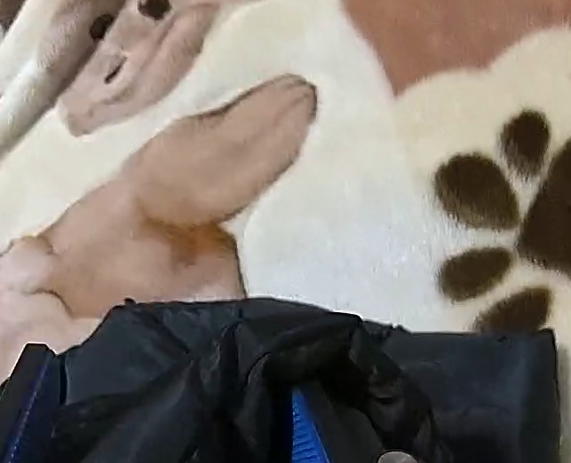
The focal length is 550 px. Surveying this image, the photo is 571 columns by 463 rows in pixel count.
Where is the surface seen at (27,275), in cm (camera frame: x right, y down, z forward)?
(-22.4, 4.0, 43.9)

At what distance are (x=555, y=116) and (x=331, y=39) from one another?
0.168 m

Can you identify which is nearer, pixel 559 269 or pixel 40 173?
pixel 559 269

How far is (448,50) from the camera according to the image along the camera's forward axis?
0.300 meters

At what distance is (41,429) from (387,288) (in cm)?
21.3

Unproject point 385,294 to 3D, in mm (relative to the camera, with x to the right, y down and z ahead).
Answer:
(52, 32, 277)

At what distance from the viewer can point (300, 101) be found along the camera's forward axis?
1.153 ft

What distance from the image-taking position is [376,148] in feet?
1.003

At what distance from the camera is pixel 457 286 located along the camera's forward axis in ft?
0.860

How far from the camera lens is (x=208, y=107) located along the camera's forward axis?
1.307 ft

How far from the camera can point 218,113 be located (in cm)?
38.9

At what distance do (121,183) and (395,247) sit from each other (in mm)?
234

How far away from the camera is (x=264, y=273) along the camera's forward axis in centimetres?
31.7

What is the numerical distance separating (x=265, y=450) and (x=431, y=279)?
185mm

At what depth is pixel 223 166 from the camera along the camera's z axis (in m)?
0.365

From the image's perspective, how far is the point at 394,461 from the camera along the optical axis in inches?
3.22

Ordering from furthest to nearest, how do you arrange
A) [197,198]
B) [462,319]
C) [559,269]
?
[197,198], [462,319], [559,269]

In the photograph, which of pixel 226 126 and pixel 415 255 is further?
pixel 226 126

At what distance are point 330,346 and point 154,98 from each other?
1.247 ft

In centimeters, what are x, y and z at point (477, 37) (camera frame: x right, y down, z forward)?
(11.6, -10.9, 29.2)

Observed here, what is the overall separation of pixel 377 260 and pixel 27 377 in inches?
8.54

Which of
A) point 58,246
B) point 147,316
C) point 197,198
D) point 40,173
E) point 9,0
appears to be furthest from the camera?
point 9,0

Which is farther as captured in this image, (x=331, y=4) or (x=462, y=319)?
(x=331, y=4)
